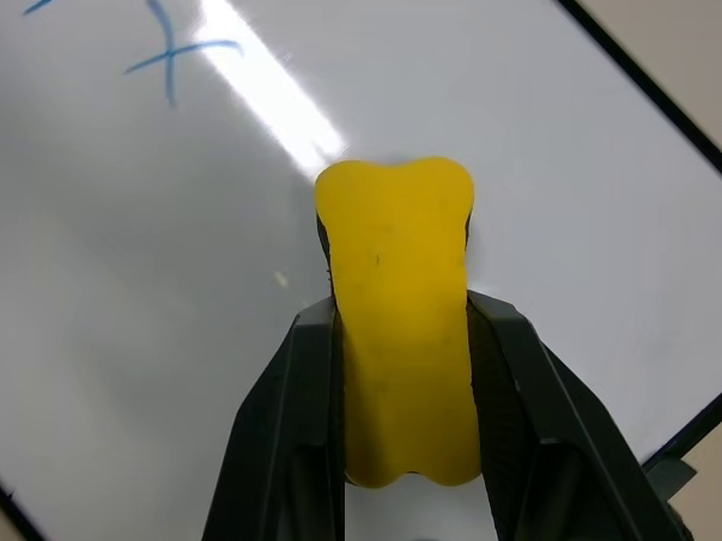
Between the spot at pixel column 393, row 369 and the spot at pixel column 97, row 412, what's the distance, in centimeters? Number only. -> 8.4
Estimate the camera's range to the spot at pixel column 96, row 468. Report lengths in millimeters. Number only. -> 120
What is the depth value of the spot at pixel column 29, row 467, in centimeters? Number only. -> 12.0
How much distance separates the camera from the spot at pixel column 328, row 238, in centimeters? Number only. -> 9.4
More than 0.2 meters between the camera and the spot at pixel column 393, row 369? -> No
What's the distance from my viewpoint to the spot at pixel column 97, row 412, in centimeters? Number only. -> 12.1
